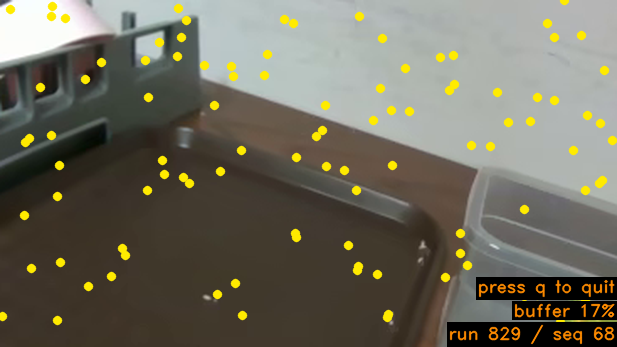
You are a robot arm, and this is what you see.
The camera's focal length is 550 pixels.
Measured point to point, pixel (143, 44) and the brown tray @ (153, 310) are 28.6 cm apart.
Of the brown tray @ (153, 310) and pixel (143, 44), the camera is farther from pixel (143, 44).
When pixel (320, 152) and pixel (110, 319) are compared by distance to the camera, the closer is pixel (110, 319).
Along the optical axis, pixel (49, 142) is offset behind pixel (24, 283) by 9.2 cm.
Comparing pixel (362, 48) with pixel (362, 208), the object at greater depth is pixel (362, 48).
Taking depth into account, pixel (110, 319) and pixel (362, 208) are 23.4 cm apart.
